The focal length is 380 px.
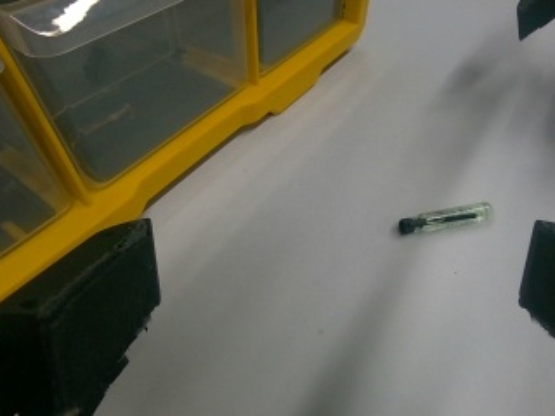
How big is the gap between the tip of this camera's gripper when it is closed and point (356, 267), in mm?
75

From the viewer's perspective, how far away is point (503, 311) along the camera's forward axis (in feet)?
0.54

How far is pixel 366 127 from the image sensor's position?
0.25 metres

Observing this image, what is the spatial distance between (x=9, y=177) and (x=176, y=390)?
0.328 ft

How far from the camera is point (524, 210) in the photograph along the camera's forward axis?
0.671ft

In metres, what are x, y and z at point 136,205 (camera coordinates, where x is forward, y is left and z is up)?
(0.187, 0.068, 0.001)

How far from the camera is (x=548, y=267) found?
0.07 m

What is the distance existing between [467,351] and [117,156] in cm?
17.7

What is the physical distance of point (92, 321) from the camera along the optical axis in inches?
2.63

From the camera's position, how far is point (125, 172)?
0.18 metres

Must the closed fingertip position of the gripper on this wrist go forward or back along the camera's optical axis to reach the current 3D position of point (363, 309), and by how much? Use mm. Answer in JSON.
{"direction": "forward", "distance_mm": 55}

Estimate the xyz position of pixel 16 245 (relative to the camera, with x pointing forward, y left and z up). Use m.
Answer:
(0.158, 0.104, -0.015)

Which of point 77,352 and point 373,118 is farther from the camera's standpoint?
point 373,118

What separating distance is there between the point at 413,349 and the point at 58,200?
0.16 metres

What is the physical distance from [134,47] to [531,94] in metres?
0.29

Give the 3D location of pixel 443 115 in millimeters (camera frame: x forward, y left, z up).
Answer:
(261, -119, 67)

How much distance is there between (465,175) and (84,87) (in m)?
0.20

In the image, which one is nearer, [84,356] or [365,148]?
[84,356]

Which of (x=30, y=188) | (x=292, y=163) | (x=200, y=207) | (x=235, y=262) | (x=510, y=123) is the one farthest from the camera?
(x=510, y=123)

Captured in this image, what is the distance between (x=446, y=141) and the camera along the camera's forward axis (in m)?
0.24

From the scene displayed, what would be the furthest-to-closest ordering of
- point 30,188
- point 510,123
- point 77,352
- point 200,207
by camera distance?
point 510,123
point 200,207
point 30,188
point 77,352

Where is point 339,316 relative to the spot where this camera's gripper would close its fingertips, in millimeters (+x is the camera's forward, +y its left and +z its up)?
(53, -9, -41)

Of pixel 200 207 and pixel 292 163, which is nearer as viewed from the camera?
pixel 200 207

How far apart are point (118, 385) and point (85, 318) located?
102 mm

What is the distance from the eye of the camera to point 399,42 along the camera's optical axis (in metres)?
0.33

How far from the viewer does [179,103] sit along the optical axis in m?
0.20

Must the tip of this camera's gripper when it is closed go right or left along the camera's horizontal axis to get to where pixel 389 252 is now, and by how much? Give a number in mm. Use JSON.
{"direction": "right", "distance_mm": 39}
